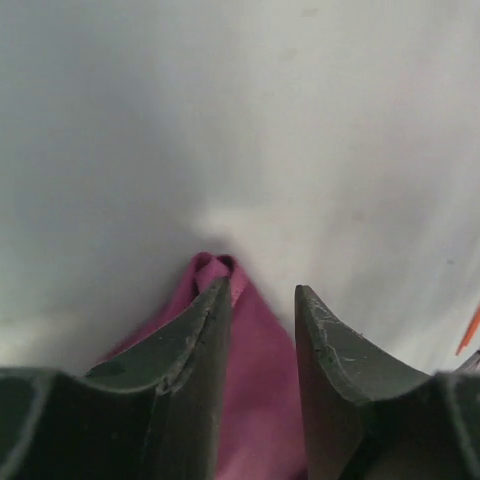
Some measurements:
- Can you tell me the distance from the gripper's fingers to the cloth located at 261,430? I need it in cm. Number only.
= 9.0
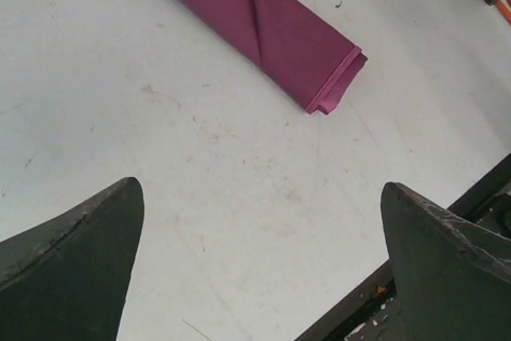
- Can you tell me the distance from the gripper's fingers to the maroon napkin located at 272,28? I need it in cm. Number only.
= 35.2
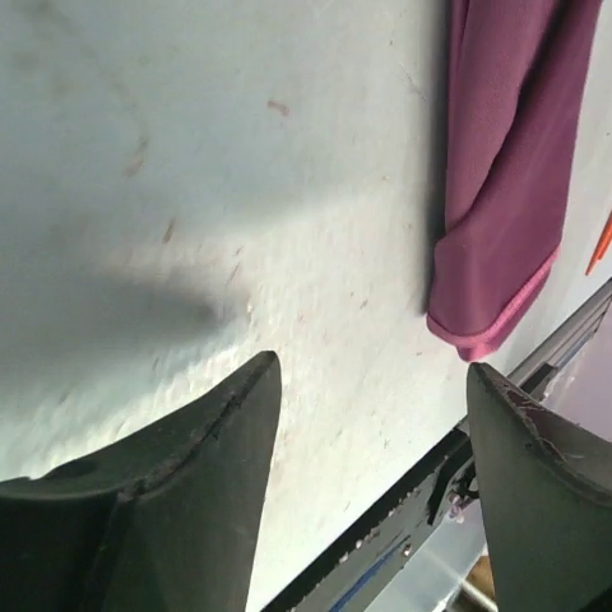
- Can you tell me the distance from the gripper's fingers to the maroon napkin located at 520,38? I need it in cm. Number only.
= 10.4
